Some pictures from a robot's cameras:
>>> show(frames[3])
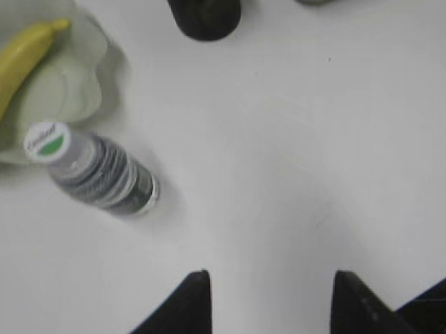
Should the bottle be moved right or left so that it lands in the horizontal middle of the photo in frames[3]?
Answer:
right
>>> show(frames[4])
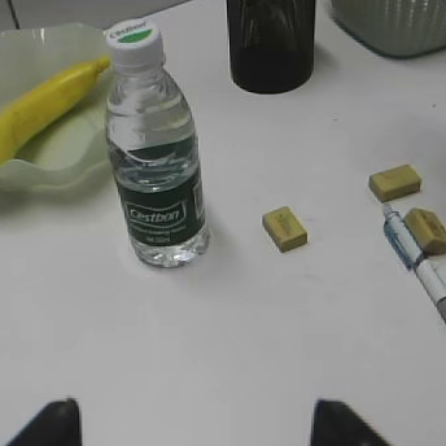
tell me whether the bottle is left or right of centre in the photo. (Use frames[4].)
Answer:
left
